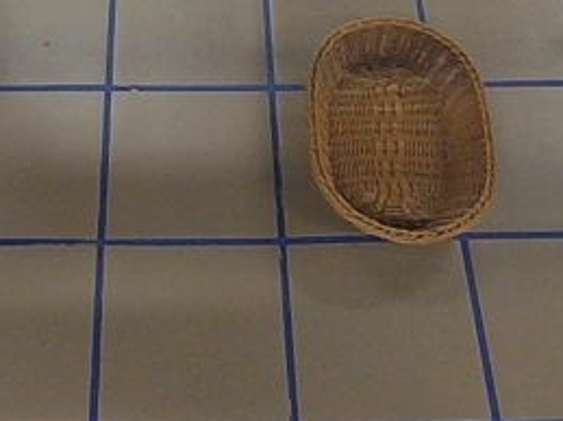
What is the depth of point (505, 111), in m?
1.16
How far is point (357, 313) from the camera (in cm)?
101.3
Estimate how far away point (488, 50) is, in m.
1.22
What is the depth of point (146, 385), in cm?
97.5
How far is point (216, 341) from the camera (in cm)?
99.9
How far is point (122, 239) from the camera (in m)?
1.07
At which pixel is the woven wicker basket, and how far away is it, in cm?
(401, 109), 114.1 cm
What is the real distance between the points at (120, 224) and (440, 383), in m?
0.45
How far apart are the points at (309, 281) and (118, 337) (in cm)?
25.6
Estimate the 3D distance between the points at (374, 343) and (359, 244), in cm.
13.1
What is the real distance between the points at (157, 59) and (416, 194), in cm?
42.4
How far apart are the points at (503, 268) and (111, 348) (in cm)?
51.6
